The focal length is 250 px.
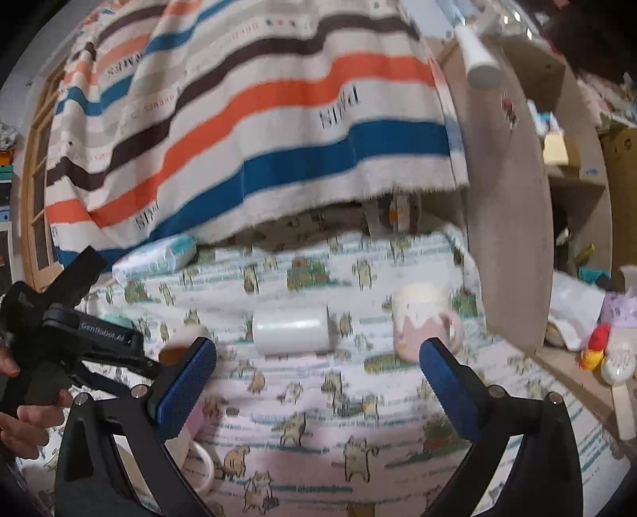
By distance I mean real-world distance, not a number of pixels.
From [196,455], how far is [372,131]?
46.1cm

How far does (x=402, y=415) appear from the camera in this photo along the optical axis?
0.685 ft

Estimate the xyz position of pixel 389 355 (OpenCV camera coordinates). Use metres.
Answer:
(0.104, 0.126, 0.329)

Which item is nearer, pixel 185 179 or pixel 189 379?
pixel 189 379

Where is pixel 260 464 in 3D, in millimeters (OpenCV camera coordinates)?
(-52, 175, 161)

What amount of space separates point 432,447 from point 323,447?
9.9 cm

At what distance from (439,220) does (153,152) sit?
684 mm

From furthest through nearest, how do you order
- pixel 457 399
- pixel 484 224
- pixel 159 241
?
pixel 159 241 > pixel 484 224 > pixel 457 399

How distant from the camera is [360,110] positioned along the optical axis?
1.022 ft

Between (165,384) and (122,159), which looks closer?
(165,384)

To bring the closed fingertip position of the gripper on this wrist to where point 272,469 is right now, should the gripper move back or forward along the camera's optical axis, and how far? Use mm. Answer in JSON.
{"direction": "forward", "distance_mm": 27}

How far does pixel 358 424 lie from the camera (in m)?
0.205

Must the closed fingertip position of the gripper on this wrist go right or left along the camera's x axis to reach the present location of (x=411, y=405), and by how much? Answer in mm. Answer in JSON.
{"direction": "right", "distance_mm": 99}

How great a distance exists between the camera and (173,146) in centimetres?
42.4

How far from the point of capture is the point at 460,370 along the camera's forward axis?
0.079 metres

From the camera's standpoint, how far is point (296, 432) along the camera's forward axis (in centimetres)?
19.9

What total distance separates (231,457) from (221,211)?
1.387 feet

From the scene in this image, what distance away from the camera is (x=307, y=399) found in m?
0.257

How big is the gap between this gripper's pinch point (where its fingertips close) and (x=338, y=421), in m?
0.147

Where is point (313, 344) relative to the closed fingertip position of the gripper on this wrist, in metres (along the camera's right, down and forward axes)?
(-0.009, 0.075, 0.217)

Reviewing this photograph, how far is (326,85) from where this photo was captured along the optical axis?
36.3cm

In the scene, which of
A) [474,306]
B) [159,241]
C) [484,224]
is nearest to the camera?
[484,224]

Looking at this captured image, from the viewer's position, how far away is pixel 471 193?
353 mm

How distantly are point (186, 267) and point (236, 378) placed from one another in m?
0.278

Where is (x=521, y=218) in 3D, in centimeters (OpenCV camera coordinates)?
(27.2, -6.6, 24.0)

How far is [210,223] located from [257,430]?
0.407 m
